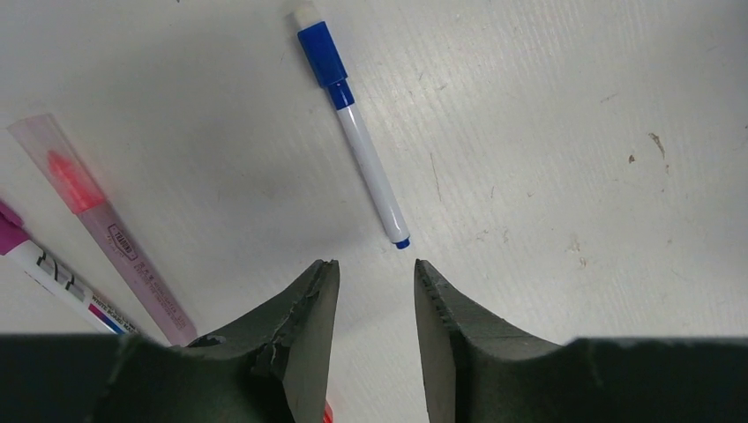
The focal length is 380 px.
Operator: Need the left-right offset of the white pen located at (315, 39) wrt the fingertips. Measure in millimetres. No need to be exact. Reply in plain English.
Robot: Centering the tool tip on the white pen located at (315, 39) calls for a sideways translation of 23 mm left.
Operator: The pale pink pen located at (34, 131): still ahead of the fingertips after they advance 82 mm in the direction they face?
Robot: No.
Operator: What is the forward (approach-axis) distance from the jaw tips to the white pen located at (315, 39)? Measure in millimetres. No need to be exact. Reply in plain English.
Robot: In the gripper's forward direction, the gap from the tips to the white pen located at (315, 39) measures 65 mm.
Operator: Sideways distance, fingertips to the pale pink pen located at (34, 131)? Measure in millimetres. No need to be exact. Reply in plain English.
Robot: The side-to-side move that centers the gripper on the pale pink pen located at (34, 131) is 130 mm left.
